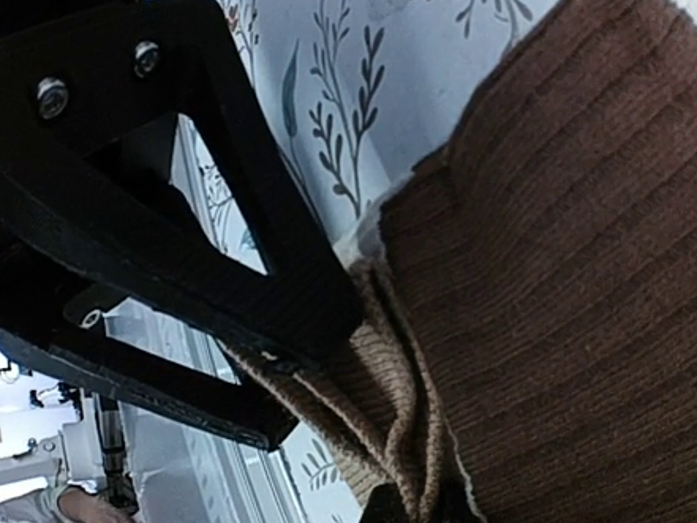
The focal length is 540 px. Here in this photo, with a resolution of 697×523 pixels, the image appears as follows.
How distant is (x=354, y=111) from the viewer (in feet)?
0.403

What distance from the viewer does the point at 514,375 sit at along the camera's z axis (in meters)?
0.072

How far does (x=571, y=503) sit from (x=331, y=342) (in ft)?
0.141

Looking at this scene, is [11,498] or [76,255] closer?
[76,255]

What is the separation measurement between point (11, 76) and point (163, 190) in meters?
0.080

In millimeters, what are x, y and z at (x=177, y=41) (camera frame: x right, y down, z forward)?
(-34, -41, 94)

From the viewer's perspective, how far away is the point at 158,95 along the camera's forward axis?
0.098 meters

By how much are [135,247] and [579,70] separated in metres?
0.067

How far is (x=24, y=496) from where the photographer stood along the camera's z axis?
839mm

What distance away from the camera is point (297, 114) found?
5.87 inches

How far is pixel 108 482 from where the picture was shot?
826 mm

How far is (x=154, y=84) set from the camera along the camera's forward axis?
0.316 feet

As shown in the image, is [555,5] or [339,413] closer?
[555,5]

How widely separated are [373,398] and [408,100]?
2.32 inches

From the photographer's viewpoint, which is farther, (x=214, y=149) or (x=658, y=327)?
(x=214, y=149)

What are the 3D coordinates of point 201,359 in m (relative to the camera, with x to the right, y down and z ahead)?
(-0.070, 0.046, 0.247)

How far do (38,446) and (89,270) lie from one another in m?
0.974

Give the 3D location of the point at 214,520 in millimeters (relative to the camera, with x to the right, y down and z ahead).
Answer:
(-72, 134, 253)

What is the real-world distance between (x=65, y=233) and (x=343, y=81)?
0.078 m

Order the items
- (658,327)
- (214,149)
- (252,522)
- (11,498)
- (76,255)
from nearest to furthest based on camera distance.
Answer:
(658,327) < (76,255) < (214,149) < (252,522) < (11,498)

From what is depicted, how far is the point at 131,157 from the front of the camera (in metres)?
0.127

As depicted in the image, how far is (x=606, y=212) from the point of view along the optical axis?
0.060 m

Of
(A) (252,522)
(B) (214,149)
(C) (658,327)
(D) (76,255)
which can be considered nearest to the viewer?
(C) (658,327)
